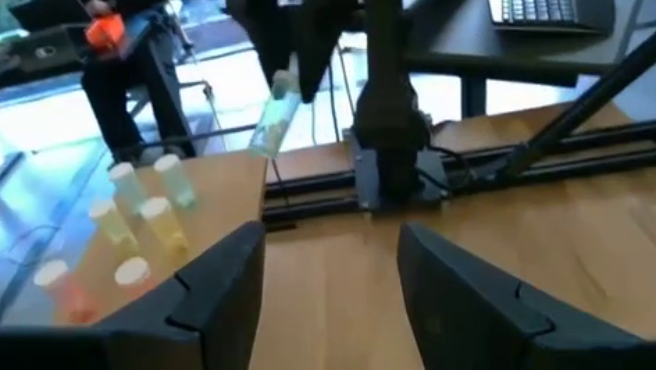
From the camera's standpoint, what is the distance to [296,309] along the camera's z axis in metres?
0.552

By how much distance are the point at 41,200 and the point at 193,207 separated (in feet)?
7.416

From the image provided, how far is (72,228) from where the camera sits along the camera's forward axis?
2.057 m

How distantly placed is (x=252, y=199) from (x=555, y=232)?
370 millimetres

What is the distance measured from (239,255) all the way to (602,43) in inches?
32.28

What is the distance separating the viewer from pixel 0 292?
70.48 inches

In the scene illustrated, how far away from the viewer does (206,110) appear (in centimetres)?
257.9

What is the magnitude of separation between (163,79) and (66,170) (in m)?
0.938

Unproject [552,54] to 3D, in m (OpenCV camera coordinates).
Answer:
(0.356, -0.208, 0.736)

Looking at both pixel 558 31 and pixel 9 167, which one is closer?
pixel 558 31

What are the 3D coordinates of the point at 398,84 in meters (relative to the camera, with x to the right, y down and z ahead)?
(0.081, -0.119, 0.532)

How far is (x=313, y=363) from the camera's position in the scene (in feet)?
1.625

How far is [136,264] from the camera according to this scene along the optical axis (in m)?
0.360

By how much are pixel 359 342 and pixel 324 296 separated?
7.6 centimetres

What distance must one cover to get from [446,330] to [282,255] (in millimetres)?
551

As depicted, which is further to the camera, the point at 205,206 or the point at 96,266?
the point at 205,206

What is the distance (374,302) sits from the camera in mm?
540

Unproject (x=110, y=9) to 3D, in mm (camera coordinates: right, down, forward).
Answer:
(-988, -797, 1931)

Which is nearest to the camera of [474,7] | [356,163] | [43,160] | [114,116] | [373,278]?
[373,278]

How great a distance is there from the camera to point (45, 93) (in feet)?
10.960

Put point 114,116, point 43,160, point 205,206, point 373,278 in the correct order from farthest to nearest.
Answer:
point 43,160, point 114,116, point 373,278, point 205,206

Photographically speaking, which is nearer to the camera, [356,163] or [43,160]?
[356,163]

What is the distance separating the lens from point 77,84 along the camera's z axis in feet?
10.735
